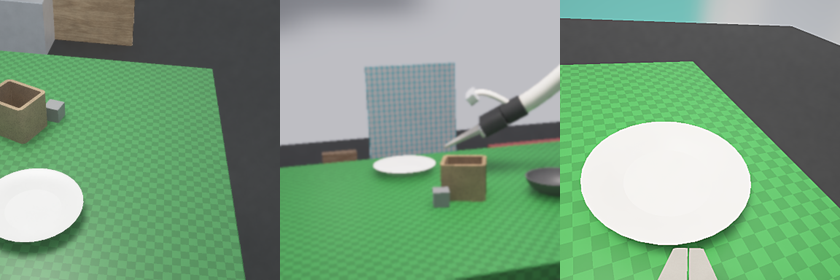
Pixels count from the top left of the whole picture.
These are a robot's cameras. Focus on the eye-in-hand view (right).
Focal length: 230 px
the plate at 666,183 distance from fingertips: 4.5 inches
